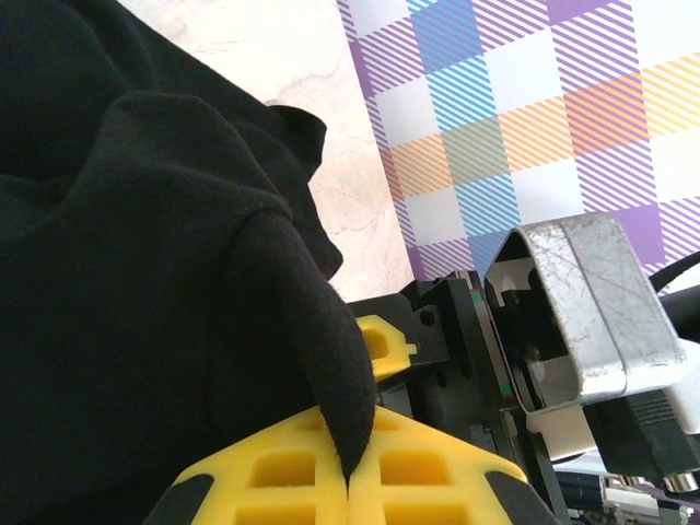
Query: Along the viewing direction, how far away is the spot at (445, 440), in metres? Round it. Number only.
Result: 0.07
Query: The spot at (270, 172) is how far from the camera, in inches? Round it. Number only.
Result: 14
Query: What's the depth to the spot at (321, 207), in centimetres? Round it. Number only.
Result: 49
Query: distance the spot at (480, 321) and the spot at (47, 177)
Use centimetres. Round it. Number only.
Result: 21
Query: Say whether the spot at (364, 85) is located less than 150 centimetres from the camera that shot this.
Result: yes
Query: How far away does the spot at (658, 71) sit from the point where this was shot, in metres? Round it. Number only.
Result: 0.53
